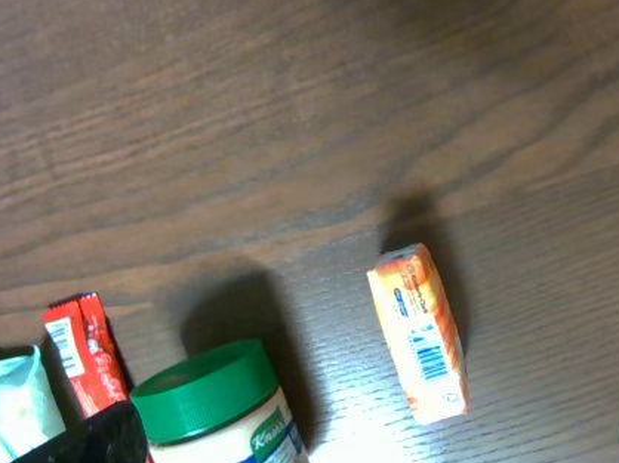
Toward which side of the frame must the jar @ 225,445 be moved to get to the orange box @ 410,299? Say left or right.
right
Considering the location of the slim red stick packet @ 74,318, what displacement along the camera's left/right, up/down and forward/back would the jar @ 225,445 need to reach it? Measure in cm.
10.4 centimetres left, 4.8 centimetres up, 6.0 centimetres forward
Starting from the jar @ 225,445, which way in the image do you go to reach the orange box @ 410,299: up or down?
up
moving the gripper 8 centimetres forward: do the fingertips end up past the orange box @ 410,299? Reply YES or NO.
NO
